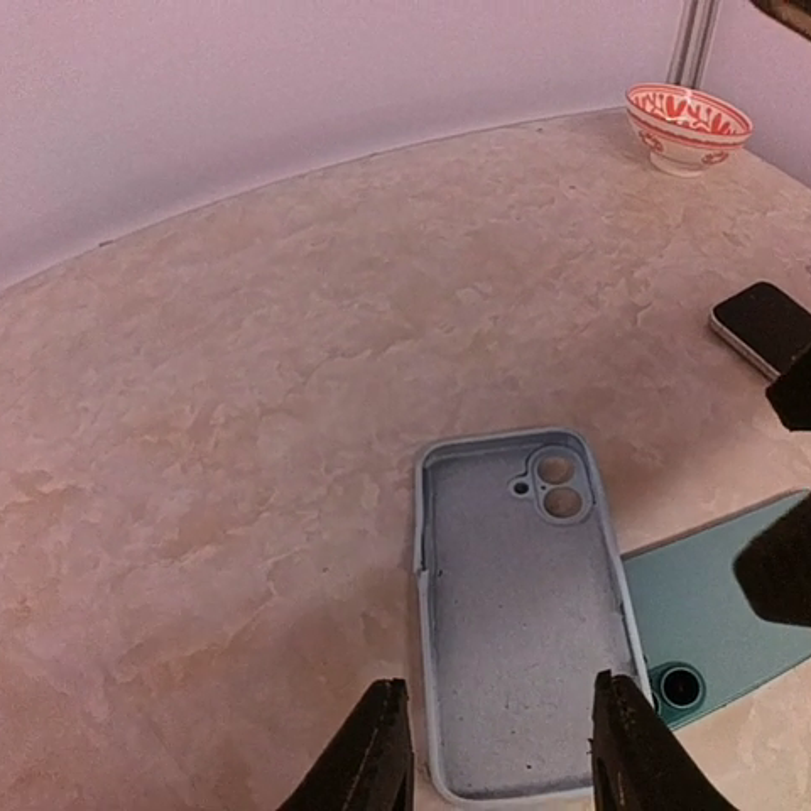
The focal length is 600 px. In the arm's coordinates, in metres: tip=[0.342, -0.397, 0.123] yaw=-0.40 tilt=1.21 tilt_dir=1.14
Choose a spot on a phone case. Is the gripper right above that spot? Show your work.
Phone case: at (527, 615)
Spot straight below the gripper: (474, 780)
Gap right in the picture ≈ 0.021 m
Gap up in the picture ≈ 0.064 m
Picture right, in the arm's axes = (cos(yaw), sin(yaw)) = (cos(-0.40), sin(-0.40)) = (0.921, -0.389)
Picture up, in the arm's axes = (-sin(yaw), cos(yaw)) = (0.389, 0.921)
Move = gap right × picture right + gap up × picture up = 0.021 × (0.921, -0.389) + 0.064 × (0.389, 0.921) = (0.044, 0.051) m
New position = tip + move = (0.342, -0.397) + (0.044, 0.051) = (0.386, -0.346) m
Distance to move = √(0.044² + 0.051²) = 0.067 m
Lined up (within 0.02 m)? 0.067 ≥ 0.02, so no
